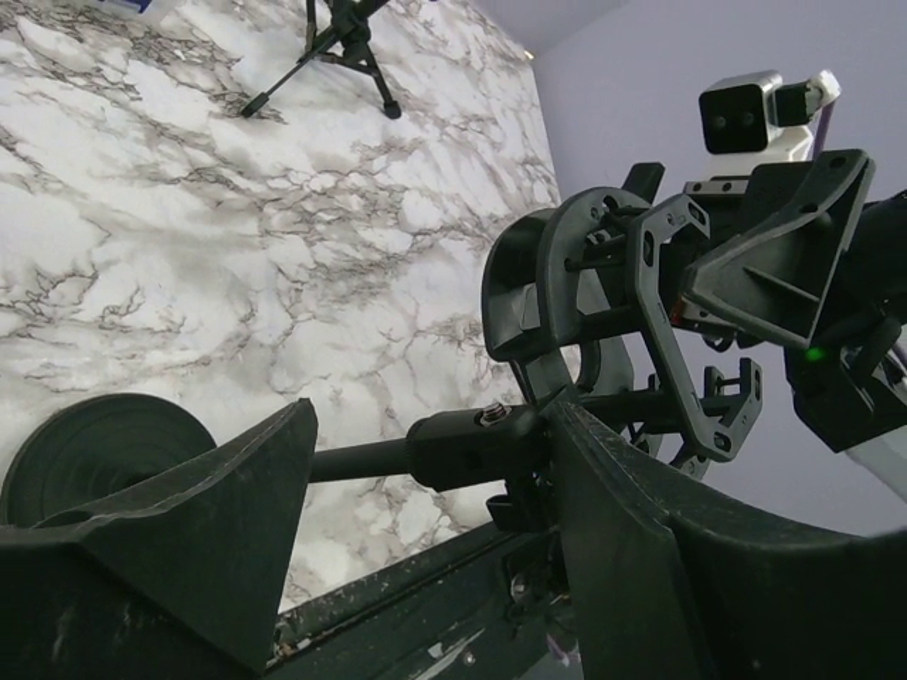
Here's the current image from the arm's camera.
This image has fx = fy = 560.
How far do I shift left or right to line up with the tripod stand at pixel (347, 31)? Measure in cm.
8.5 centimeters left, approximately.
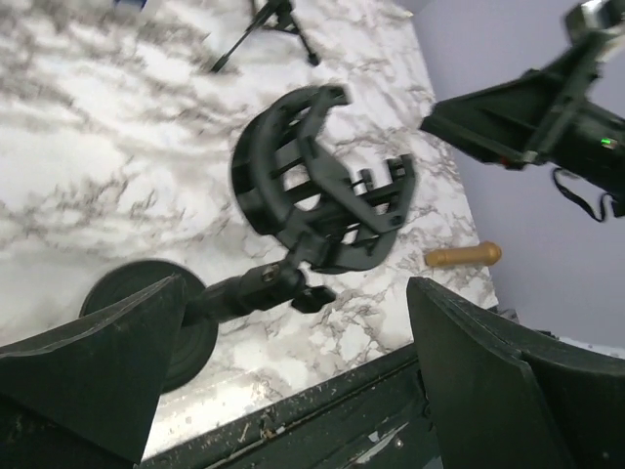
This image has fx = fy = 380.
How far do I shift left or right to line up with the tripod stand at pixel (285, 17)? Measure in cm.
3.0 centimeters left, approximately.
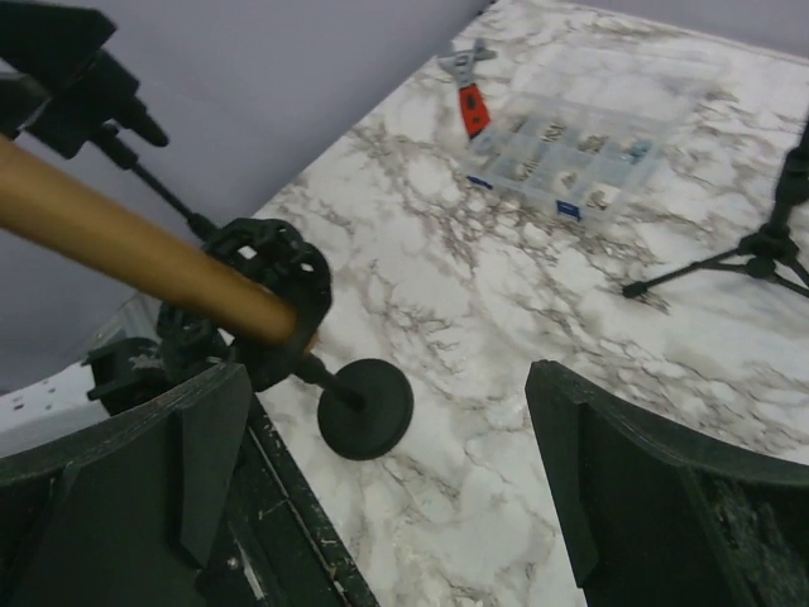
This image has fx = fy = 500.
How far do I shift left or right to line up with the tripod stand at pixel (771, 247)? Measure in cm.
30.0 centimeters right, approximately.
